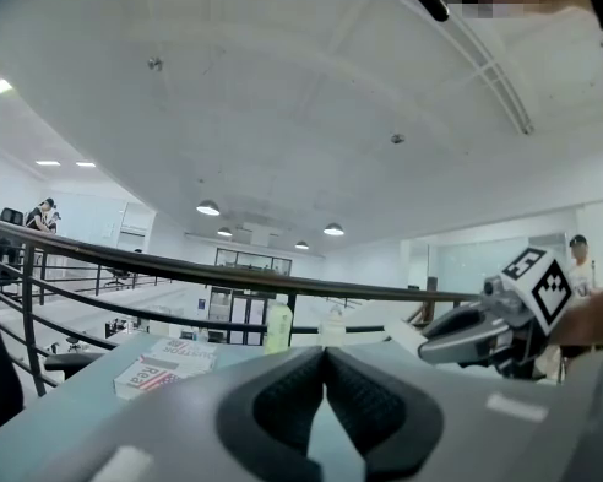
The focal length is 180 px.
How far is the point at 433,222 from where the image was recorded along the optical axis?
124.48 inches

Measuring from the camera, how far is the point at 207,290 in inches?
286.64

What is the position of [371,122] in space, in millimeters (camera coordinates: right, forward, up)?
(1104, 2641, 1971)

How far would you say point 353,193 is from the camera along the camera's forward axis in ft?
15.81

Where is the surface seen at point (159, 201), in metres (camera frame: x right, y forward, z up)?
(-3.685, 4.249, 1.065)

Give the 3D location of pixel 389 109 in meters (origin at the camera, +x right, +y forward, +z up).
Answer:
(1.273, 2.331, 2.027)

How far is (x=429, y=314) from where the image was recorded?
9.233 ft

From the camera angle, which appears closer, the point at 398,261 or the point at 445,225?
the point at 445,225

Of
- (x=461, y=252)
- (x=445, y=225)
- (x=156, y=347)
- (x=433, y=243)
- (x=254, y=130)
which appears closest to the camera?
(x=156, y=347)

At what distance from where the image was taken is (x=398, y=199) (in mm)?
4121

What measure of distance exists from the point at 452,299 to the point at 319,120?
315.2 cm

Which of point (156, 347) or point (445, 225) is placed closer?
point (156, 347)

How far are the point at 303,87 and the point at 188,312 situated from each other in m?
8.17

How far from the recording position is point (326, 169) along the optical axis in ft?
13.43

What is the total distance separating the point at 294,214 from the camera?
654.7 centimetres

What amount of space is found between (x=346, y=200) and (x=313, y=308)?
4860 mm

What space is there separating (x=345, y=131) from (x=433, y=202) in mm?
2233

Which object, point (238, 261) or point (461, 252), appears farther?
point (238, 261)

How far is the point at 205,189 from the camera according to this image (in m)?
5.33

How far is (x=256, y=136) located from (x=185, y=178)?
2.75 meters

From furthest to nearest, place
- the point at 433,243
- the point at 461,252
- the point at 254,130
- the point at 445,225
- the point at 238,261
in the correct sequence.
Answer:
the point at 238,261, the point at 433,243, the point at 461,252, the point at 254,130, the point at 445,225

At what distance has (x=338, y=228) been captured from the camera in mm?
4594

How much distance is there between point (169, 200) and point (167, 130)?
6.954 feet
